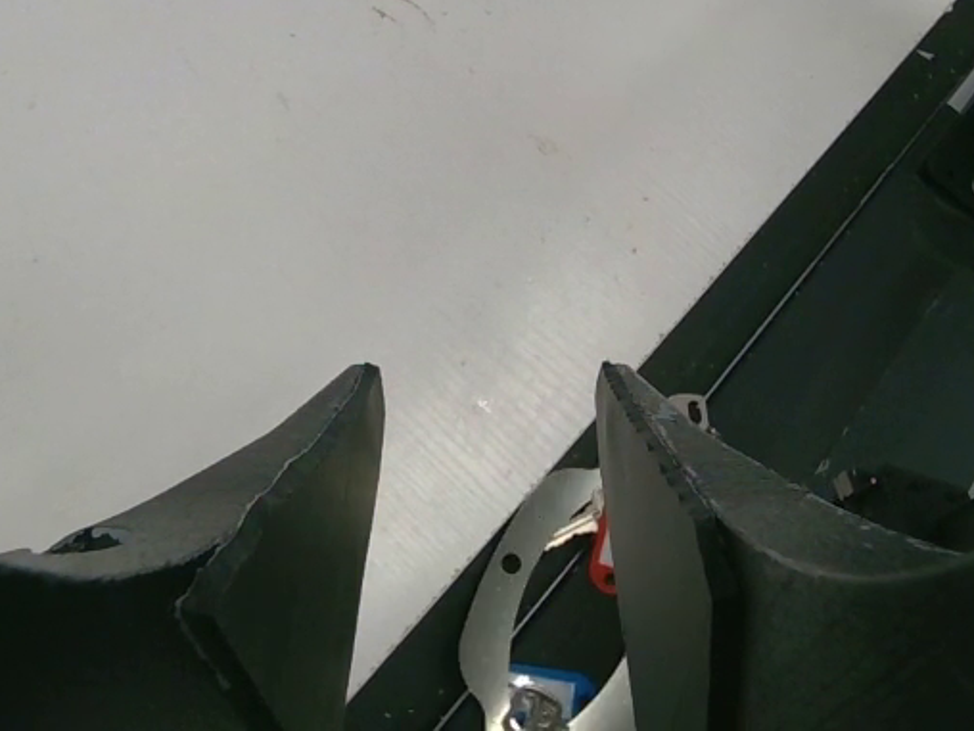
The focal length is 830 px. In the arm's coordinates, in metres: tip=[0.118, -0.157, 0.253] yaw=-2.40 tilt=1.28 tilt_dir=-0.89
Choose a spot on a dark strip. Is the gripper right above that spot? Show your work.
Dark strip: pixel (411, 691)
Going straight down, the gripper lands at: (404, 528)
Error right in the image: about 0.006 m
Error up in the image: about -0.065 m
Image right, in the arm's axes = (cos(yaw), sin(yaw)) = (cos(-2.40), sin(-2.40)) = (-0.737, -0.675)
Image up, in the arm's axes = (-sin(yaw), cos(yaw)) = (0.675, -0.737)
Move = error right * image right + error up * image up = 0.006 * (-0.737, -0.675) + (-0.065) * (0.675, -0.737) = (-0.048, 0.044) m
Target = tip + move = (0.118, -0.157) + (-0.048, 0.044) = (0.070, -0.113) m
Length of the move = sqrt((-0.048)^2 + 0.044^2) = 0.065 m
Lined up (within 0.02 m)? 0.065 >= 0.02, so no
